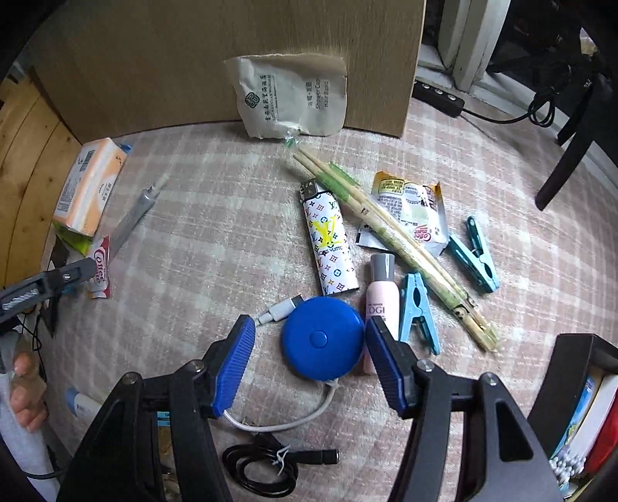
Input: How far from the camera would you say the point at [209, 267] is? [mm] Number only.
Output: 167
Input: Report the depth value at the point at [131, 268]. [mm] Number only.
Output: 180
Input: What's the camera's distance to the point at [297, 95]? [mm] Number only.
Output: 148
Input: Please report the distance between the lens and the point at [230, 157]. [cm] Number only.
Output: 18.7
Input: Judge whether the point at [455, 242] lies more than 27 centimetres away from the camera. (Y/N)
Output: N.
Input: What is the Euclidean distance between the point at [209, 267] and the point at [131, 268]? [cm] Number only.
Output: 9.5
